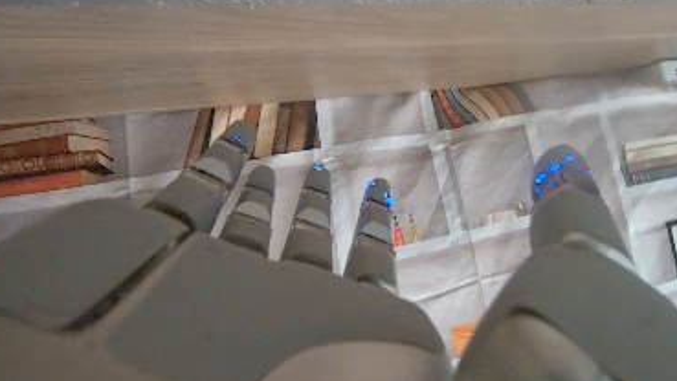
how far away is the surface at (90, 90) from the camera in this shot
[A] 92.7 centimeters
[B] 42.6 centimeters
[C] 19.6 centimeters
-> B
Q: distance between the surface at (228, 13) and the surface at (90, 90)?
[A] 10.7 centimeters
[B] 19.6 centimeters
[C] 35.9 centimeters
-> B
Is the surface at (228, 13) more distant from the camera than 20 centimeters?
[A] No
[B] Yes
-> B
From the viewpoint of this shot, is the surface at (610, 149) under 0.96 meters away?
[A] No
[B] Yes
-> B
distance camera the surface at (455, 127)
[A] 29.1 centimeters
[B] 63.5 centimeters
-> B
